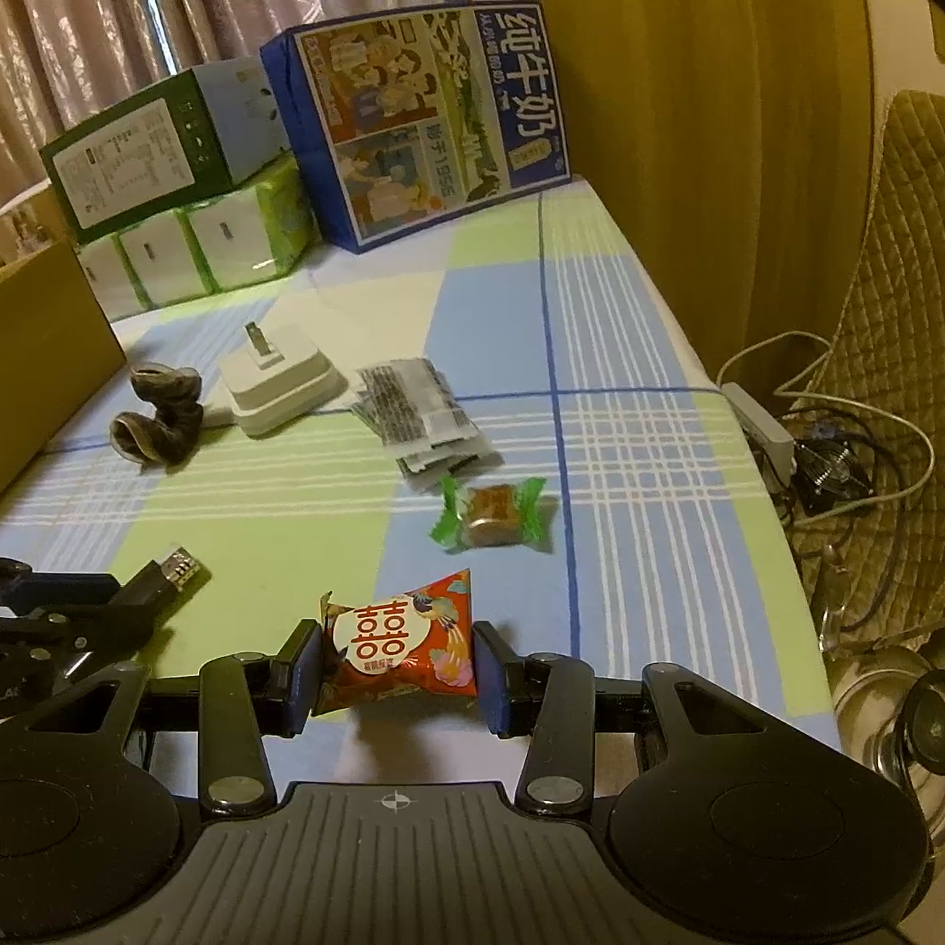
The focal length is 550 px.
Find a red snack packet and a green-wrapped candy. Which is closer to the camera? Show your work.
Red snack packet: pixel (396, 648), depth ≈ 13.2 cm
Green-wrapped candy: pixel (491, 513), depth ≈ 20.4 cm
Comparison: 13.2 < 20.4
Closer: red snack packet
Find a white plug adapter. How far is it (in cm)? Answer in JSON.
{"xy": [279, 385], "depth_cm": 29.2}
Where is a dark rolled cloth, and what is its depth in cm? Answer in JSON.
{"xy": [157, 429], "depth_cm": 29.0}
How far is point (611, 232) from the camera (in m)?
0.402
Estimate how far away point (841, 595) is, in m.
0.310
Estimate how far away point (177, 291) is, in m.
0.493
